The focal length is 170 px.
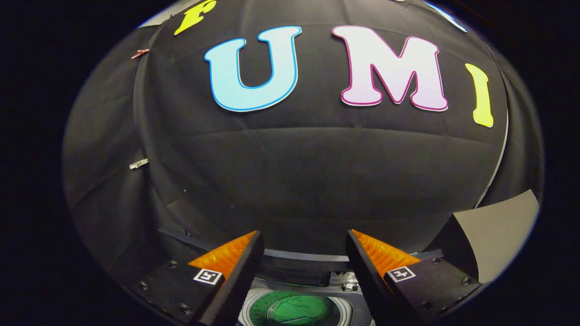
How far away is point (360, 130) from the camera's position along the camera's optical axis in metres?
0.42

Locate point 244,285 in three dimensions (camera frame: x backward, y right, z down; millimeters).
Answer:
(-77, -33, 90)

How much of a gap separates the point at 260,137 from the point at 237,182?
0.21 m

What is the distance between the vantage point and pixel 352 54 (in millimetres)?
338

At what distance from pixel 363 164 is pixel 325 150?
0.12 m

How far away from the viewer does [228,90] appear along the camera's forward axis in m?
0.44

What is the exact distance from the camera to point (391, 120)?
0.39 metres

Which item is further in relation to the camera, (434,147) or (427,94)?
(434,147)

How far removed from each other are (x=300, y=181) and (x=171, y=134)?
0.56 m

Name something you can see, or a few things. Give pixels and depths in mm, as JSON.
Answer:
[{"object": "little square sticker", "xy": [208, 276], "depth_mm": 63}]

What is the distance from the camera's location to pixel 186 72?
436 mm

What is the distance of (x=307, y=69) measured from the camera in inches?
15.14

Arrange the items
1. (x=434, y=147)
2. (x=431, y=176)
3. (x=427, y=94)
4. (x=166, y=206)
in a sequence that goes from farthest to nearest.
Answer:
1. (x=166, y=206)
2. (x=431, y=176)
3. (x=434, y=147)
4. (x=427, y=94)

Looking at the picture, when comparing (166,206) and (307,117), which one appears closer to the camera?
(307,117)

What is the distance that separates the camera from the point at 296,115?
0.44 metres

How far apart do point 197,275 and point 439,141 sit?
0.62 meters

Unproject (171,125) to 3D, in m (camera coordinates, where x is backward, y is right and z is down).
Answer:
(-0.535, -0.485, -0.180)

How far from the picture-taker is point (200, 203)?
67.7cm
